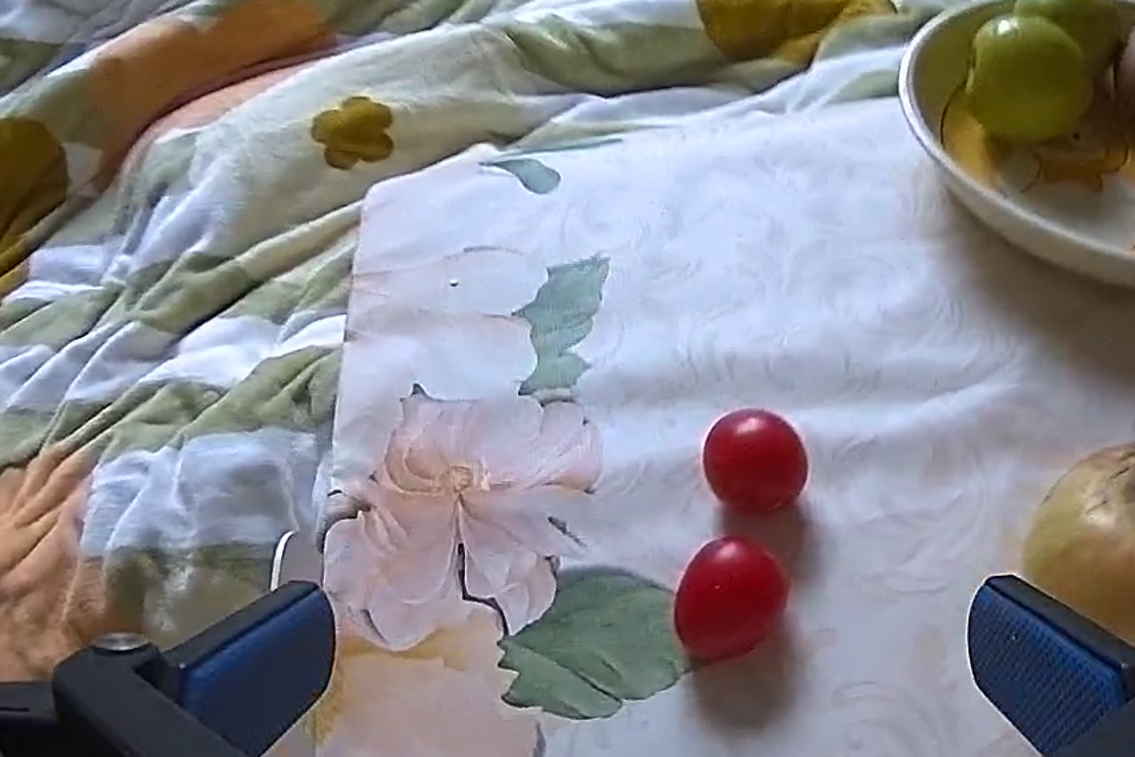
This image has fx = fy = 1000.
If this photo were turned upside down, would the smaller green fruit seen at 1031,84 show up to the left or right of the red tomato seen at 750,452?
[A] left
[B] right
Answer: A
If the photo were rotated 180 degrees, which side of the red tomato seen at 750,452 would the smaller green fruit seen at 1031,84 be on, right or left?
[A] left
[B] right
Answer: A
